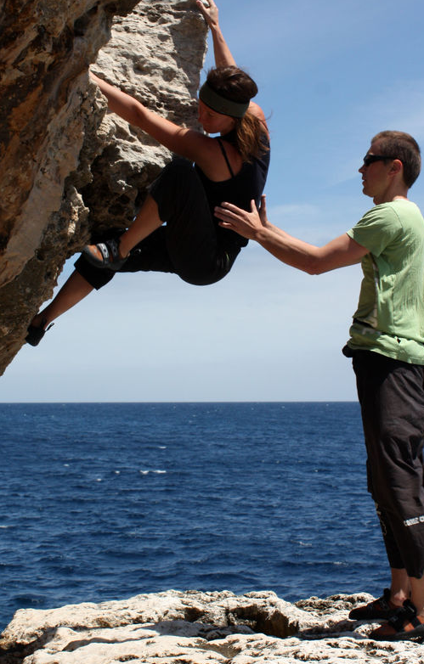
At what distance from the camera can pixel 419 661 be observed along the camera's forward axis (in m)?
4.38

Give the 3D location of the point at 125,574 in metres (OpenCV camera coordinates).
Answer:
(-2.86, 7.99, 24.78)

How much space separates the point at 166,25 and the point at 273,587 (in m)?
20.0

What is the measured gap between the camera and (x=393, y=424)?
15.8 ft

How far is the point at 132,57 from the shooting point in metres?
6.35

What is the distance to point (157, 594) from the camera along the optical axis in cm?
687

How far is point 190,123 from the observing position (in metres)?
6.47

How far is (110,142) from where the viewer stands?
19.4 feet

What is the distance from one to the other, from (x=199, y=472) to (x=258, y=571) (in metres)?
32.9

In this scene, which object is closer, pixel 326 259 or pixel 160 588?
pixel 326 259

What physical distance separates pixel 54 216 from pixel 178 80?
6.28ft

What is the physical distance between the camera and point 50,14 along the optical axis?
400 centimetres

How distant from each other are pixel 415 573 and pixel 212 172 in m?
2.95

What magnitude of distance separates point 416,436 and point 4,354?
3.28 metres

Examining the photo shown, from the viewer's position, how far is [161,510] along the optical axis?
129ft

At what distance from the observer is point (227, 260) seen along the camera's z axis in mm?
5478

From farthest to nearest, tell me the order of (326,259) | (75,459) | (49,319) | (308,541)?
1. (75,459)
2. (308,541)
3. (49,319)
4. (326,259)

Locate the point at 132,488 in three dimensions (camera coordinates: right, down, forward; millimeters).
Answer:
(-5149, 10087, 48313)

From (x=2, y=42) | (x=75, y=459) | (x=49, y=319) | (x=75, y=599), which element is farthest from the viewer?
(x=75, y=459)

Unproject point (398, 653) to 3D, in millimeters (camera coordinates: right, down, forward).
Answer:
(1114, 1917, 4534)

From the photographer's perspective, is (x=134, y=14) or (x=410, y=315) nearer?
(x=410, y=315)

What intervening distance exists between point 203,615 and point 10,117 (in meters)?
4.07

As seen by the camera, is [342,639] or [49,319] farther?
[49,319]
